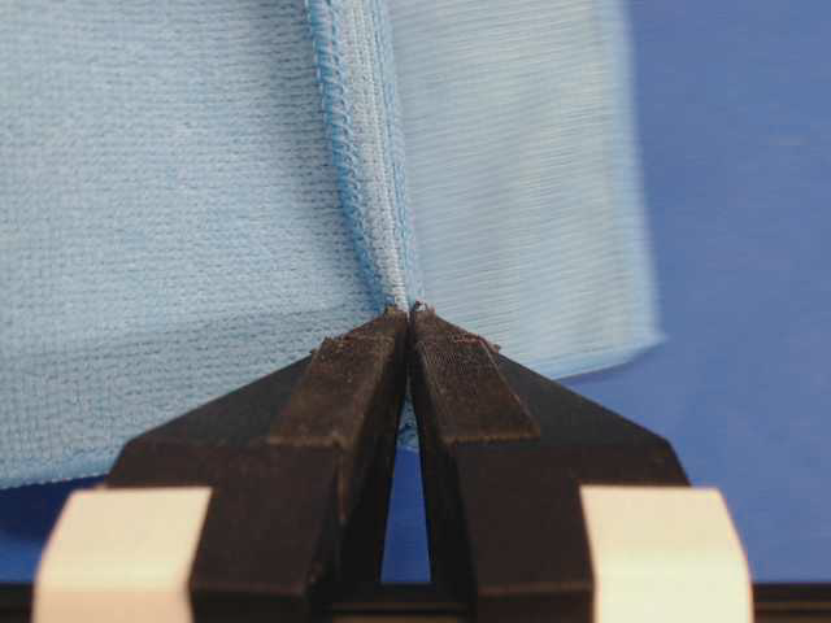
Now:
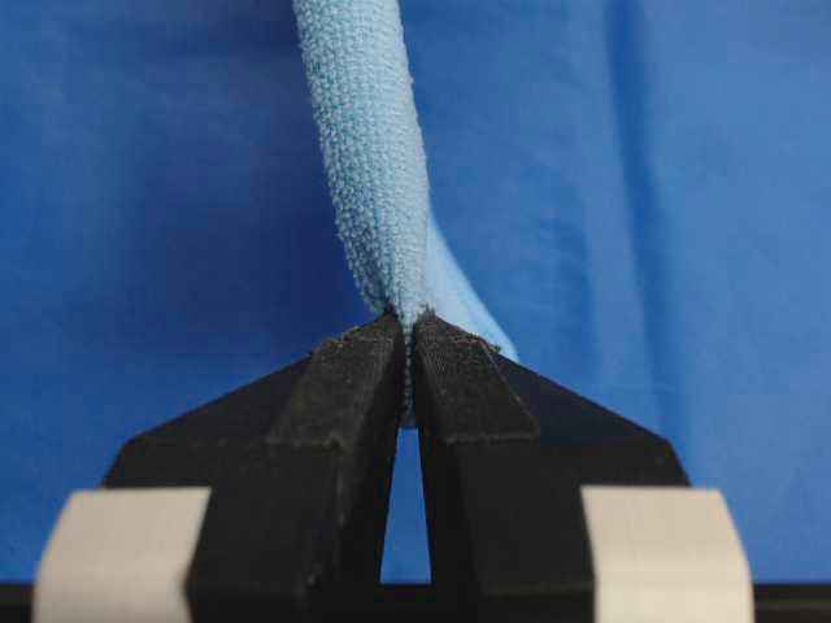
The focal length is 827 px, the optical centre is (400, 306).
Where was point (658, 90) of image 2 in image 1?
out of view
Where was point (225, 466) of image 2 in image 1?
on the gripper
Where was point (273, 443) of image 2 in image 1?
on the gripper
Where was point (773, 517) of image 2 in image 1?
hidden
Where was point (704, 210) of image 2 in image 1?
out of view
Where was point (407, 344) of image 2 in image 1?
moved
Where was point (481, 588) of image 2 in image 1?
on the gripper
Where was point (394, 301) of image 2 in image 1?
moved
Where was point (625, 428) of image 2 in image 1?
on the gripper
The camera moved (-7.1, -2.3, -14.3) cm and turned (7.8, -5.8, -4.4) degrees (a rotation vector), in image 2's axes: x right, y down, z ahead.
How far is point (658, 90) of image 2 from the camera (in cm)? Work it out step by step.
In image 1: out of view, so can't triangulate
Estimated depth ≈ 30.7 cm
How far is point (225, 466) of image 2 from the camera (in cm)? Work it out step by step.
In image 1: it moves with the camera, so can't triangulate
Estimated depth ≈ 8.7 cm
